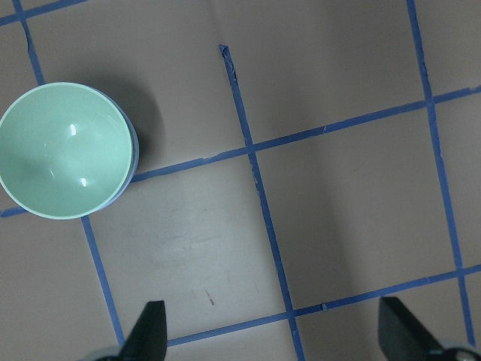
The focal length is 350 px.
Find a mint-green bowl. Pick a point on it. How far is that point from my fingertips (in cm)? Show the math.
Where the fingertips would meet: pixel (269, 306), depth ≈ 16.0 cm
Mint-green bowl: pixel (69, 146), depth ≈ 45.0 cm
Forward = object depth - fingertip depth = 45.0 - 16.0 = 29.0 cm
Right of the fingertips ≈ -23.6 cm
Down from the fingertips ≈ -10.4 cm
Distance = sqrt(forward^2 + right^2 + down^2) = sqrt(29.0^2 + (-23.6)^2 + (-10.4)^2) = 38.8 cm
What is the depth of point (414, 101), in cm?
45.6
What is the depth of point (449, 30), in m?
0.442
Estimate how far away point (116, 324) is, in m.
0.489
